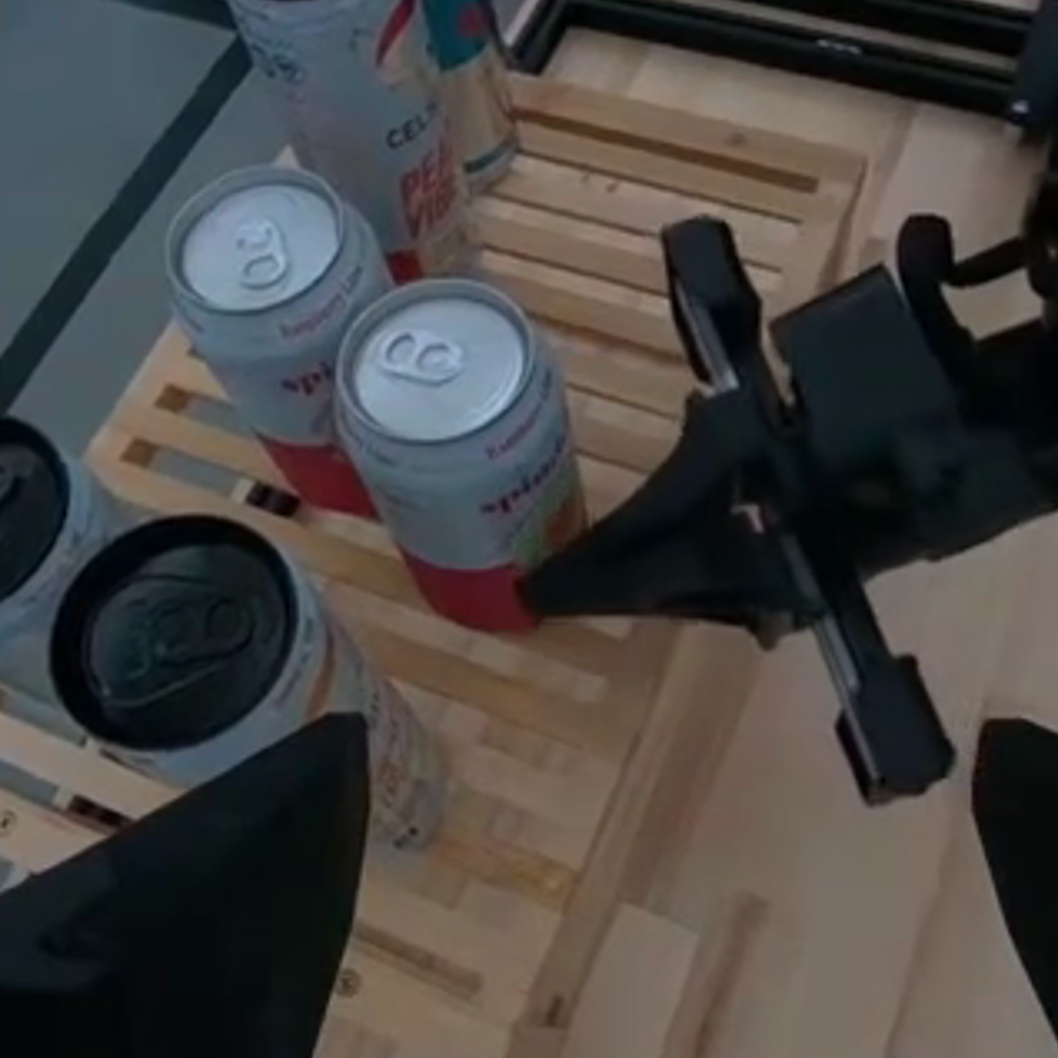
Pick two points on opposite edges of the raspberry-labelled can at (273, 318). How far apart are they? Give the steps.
Physical span ~ 8.9 cm
Edge pixels: (264, 447), (284, 168)
Apparent span = sqrt((284 - 264)**2 + (447 - 168)**2) = 280 px
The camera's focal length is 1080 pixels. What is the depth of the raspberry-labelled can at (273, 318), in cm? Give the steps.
Distance from the camera = focal length * physical span / apparent span = 1080 * 8.9 / 280 = 34.3 cm
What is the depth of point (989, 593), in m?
0.555
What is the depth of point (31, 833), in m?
0.375
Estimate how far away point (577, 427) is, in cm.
42.0
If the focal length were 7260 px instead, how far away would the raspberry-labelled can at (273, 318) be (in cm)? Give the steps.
Distance from the camera = focal length * physical span / apparent span = 7260 * 8.9 / 280 = 230.8 cm
